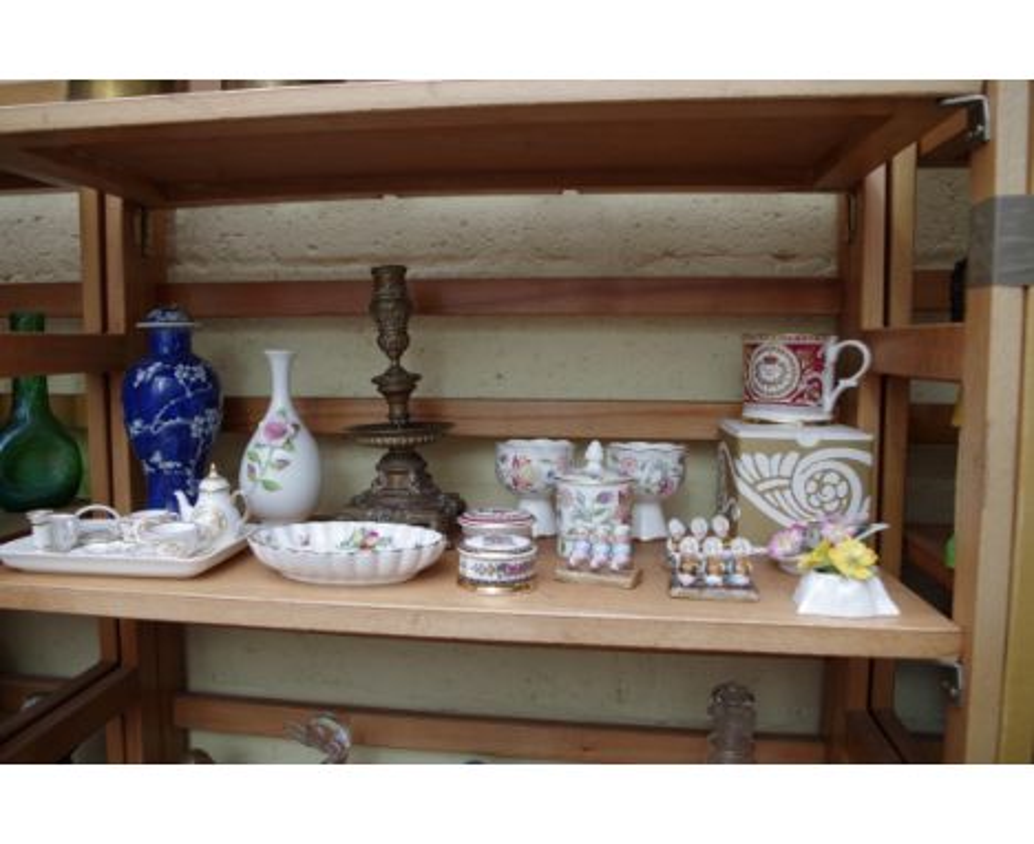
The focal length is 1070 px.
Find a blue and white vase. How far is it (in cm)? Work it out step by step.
Location: (171, 409)
Opposite edges: (169, 308), (175, 511)
Apparent span = sqrt((175 - 169)**2 + (511 - 308)**2) = 203 px
Actual span ~ 20.3 cm
Distance = focal length * actual span / apparent span = 1070 * 20.3 / 203 = 107.0 cm
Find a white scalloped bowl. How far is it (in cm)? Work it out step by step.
Location: (347, 551)
Opposite edges: (252, 551), (440, 553)
Apparent span = sqrt((440 - 252)**2 + (553 - 551)**2) = 188 px
Actual span ~ 16.1 cm
Distance = focal length * actual span / apparent span = 1070 * 16.1 / 188 = 91.6 cm
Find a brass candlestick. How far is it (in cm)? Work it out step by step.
Location: (398, 429)
Opposite edges: (387, 266), (407, 522)
Apparent span = sqrt((407 - 387)**2 + (522 - 266)**2) = 257 px
Actual span ~ 25.4 cm
Distance = focal length * actual span / apparent span = 1070 * 25.4 / 257 = 105.8 cm
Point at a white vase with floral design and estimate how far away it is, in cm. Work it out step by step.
Location: (281, 456)
Opposite edges: (281, 350), (281, 522)
Apparent span = 522 - 350 = 172 px
Actual span ~ 17.0 cm
Distance = focal length * actual span / apparent span = 1070 * 17.0 / 172 = 105.8 cm
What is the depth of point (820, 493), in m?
0.97
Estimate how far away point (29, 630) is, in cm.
132.5
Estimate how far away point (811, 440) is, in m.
0.96
